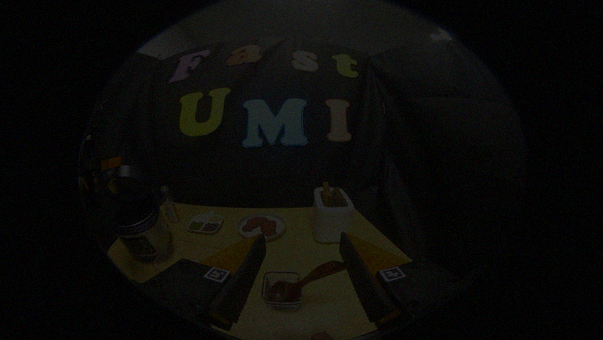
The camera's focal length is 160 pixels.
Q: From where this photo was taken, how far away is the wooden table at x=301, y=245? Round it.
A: 47 centimeters
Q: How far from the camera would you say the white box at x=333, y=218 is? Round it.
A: 45 centimeters
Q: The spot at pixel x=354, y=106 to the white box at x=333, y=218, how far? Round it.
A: 88 centimeters
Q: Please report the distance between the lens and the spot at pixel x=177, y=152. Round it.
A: 70 centimeters
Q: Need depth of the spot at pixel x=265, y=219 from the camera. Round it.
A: 62 centimeters
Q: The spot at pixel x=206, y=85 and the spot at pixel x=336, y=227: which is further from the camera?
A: the spot at pixel x=206, y=85
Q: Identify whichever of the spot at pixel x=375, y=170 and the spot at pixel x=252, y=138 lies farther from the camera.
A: the spot at pixel x=375, y=170
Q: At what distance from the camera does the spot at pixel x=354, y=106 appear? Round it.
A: 93 centimeters
